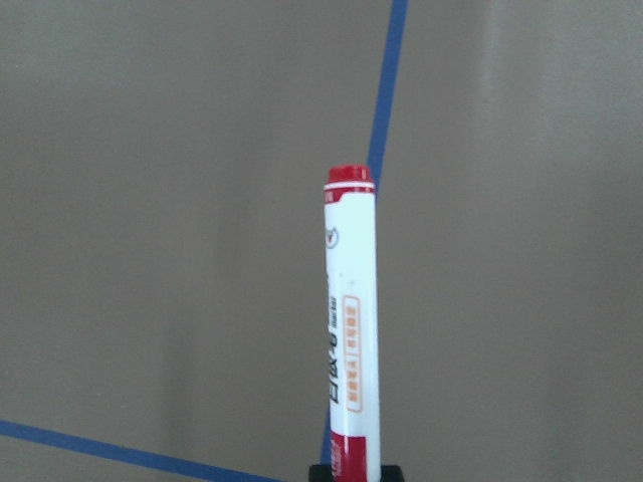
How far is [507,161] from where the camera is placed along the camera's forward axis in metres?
0.306

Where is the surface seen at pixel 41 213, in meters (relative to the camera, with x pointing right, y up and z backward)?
(-0.198, 0.021, -0.329)

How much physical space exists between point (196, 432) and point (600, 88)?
1.156 feet

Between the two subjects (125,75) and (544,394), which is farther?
(125,75)

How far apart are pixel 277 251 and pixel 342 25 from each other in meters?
0.159

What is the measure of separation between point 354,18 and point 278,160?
0.108 metres

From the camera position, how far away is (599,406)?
0.298 meters

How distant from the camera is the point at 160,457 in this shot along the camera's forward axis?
12.58 inches

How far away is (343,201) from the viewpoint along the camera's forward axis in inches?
4.89

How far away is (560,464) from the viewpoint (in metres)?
0.299

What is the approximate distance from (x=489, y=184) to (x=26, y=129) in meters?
0.324

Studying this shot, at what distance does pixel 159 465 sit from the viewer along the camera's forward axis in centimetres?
31.9

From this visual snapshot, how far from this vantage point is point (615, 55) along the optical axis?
0.991 ft

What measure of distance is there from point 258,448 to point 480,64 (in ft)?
0.972

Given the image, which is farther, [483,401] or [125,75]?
[125,75]

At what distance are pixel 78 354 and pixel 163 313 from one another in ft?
0.221

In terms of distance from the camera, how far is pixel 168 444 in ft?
1.048

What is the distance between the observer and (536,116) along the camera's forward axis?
12.01 inches

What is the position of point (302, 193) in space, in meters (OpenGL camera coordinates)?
(-0.013, 0.034, -0.316)

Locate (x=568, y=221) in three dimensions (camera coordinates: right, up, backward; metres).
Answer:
(0.160, 0.014, -0.303)
